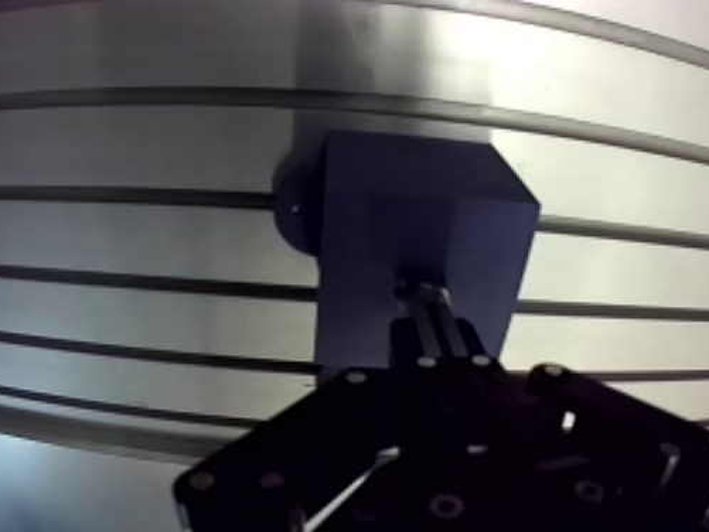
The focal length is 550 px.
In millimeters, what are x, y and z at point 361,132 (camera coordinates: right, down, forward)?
(3, -58, 233)

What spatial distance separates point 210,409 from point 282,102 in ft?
0.627

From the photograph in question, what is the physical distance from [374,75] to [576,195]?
115mm

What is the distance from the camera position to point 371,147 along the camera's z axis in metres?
0.214

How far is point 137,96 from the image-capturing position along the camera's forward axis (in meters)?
0.227

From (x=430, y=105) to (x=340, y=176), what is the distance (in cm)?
7.5

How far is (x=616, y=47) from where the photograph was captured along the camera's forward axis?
21.4 cm

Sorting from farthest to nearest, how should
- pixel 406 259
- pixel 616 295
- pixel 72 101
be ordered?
pixel 616 295 > pixel 72 101 > pixel 406 259

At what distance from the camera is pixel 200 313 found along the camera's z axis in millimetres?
282

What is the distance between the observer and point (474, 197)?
17.9cm

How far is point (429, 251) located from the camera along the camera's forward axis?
7.32 inches

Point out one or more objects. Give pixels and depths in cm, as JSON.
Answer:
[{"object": "blue block", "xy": [387, 227], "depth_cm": 18.1}, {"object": "bolt", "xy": [426, 300], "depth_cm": 17.6}]

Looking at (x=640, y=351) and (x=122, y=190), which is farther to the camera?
(x=640, y=351)

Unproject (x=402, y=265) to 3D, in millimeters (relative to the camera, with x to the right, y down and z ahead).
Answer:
(17, 0, 188)

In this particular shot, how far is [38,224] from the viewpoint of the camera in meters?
0.253

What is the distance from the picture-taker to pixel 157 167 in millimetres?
240

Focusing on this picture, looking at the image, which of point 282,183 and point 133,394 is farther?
point 133,394
